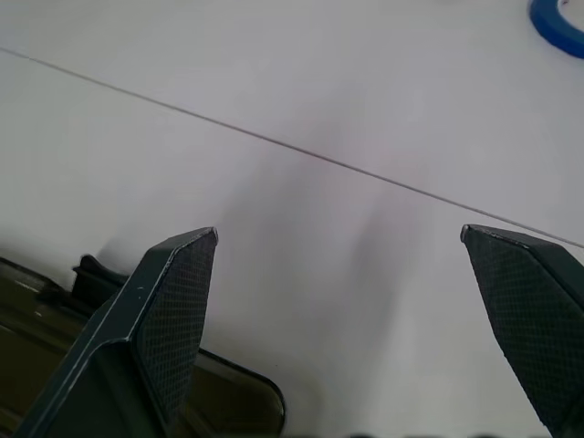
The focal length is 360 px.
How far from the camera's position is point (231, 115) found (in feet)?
0.789

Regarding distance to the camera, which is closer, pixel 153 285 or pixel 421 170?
pixel 153 285

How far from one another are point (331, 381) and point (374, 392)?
19 mm

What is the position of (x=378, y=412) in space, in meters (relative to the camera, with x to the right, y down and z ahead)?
(0.038, 0.080, 0.147)

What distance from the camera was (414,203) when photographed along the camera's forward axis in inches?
8.16

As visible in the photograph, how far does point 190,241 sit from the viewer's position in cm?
8.4

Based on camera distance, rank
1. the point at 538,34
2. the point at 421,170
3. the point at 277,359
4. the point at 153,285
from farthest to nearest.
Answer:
the point at 538,34 > the point at 421,170 > the point at 277,359 > the point at 153,285

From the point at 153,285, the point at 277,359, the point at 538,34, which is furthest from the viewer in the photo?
the point at 538,34

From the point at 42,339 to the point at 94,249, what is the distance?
4.6 cm

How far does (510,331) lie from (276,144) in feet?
0.576

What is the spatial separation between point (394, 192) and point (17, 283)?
7.95 inches

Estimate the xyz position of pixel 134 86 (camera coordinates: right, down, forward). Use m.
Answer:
(-0.109, -0.094, 0.254)

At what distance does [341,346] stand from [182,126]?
0.167 metres

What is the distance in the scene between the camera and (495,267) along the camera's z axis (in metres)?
0.085

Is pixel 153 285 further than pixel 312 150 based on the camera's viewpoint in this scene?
No

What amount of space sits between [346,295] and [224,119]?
13.9cm

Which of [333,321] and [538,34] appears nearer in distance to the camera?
[333,321]

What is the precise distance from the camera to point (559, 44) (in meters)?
0.294

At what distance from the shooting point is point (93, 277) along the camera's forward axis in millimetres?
169

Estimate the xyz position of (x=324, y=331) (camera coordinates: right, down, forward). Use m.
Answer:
(0.017, 0.052, 0.165)

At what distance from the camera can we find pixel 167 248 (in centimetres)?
7.8

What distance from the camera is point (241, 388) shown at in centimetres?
14.3

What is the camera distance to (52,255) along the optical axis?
179 millimetres
